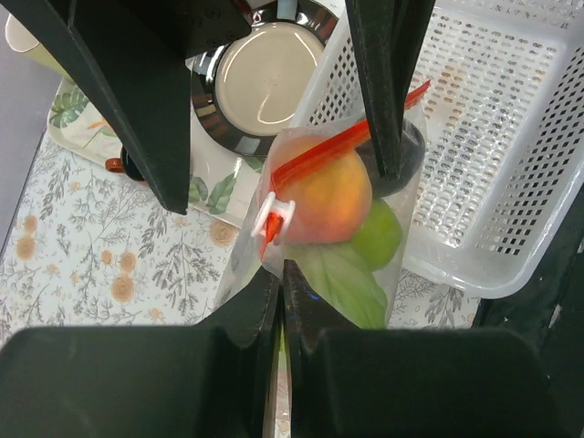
the spot at (386, 113) distance from viewpoint (cm): 10.6
the spot at (449, 259) distance from viewpoint (cm): 41.4
camera proximity the spot at (46, 134) vs the spot at (255, 184): spot at (255, 184)
the spot at (330, 244) distance from viewpoint (cm): 22.2
the spot at (569, 141) camera depth (cm): 33.5
lens-to-spot at (210, 99) distance (cm): 49.1
